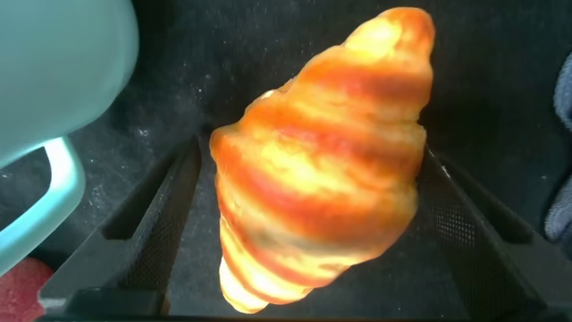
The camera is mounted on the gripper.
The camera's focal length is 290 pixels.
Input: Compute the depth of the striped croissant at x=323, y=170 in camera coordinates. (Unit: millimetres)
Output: About 89 millimetres from the camera.
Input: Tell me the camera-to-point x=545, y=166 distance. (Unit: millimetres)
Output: I'd estimate 128 millimetres.
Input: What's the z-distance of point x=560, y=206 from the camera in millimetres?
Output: It's 138 millimetres away.
